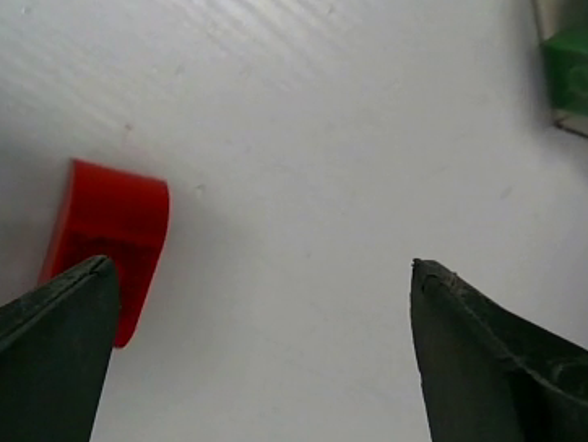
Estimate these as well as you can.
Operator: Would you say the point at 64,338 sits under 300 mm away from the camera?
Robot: Yes.
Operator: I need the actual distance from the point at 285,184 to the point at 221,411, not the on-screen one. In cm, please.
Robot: 10
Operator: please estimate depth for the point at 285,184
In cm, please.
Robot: 24
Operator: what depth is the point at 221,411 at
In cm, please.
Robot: 27
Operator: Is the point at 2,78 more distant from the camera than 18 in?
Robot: No.
